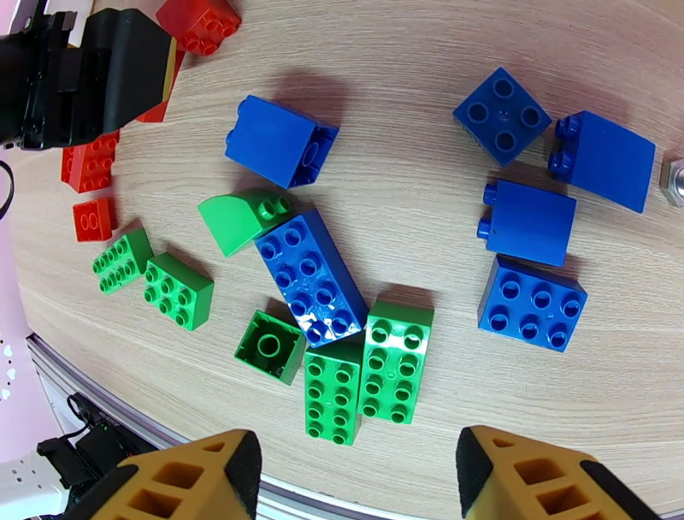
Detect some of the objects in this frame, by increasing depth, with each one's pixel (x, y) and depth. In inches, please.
- blue toy brick: [599, 156], 4.3 in
- blue toy brick: [504, 118], 5.1 in
- blue toy brick: [525, 221], 5.6 in
- red toy brick: [199, 26], 5.7 in
- blue toy brick: [533, 306], 5.8 in
- blue toy brick: [287, 148], 5.8 in
- green toy brick: [234, 221], 6.5 in
- green toy brick: [398, 336], 6.7 in
- blue toy brick: [301, 256], 6.9 in
- green toy brick: [333, 371], 7.5 in
- red toy brick: [85, 168], 7.8 in
- green toy brick: [181, 293], 8.0 in
- green toy brick: [273, 346], 8.0 in
- green toy brick: [126, 260], 8.6 in
- red toy brick: [93, 220], 8.7 in

